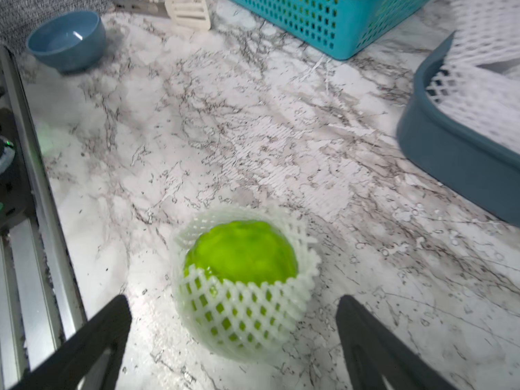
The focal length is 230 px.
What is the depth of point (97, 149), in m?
0.293
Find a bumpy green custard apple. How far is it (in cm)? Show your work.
Pixel: (240, 251)
Edge pixels: (194, 245), (296, 258)
Size in pixels = √((296 - 194)² + (258 - 245)²) = 103 px
True size ≈ 6.3 cm
Distance from the camera = focal length · true size / size in pixels = 230 · 6.3 / 103 = 14.1 cm
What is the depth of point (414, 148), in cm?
21.5
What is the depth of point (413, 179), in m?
0.225
